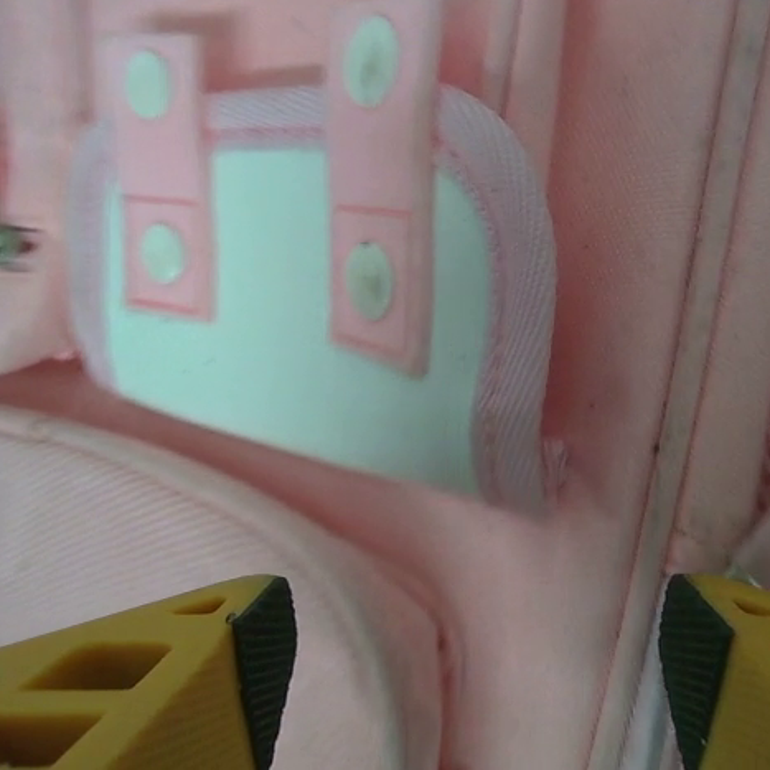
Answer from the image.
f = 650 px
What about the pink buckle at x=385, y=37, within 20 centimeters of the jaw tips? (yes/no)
yes

